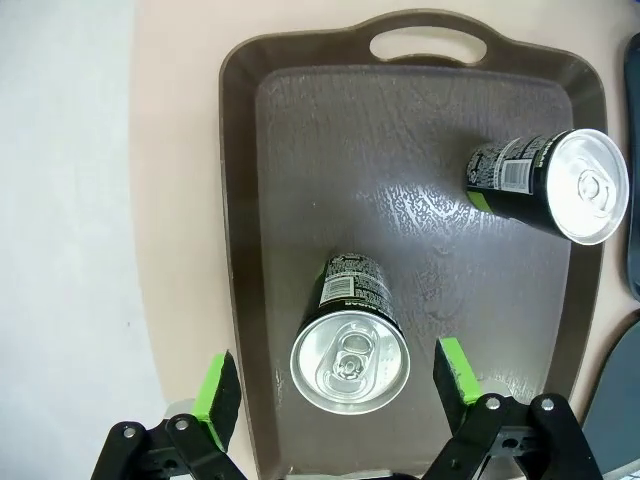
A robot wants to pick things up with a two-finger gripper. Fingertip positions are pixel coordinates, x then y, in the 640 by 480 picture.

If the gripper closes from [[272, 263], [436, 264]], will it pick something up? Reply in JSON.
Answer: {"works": false, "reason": "slips"}

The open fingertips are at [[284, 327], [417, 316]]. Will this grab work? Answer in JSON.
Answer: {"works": true}

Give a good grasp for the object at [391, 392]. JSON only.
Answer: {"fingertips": [[279, 334], [425, 334]]}

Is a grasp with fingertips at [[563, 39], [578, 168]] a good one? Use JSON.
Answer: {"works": false, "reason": "finger_hits_object"}

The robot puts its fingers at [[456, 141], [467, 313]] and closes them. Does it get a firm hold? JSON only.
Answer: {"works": false, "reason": "misses"}

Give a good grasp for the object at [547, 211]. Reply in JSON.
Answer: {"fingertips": [[550, 251], [559, 112]]}

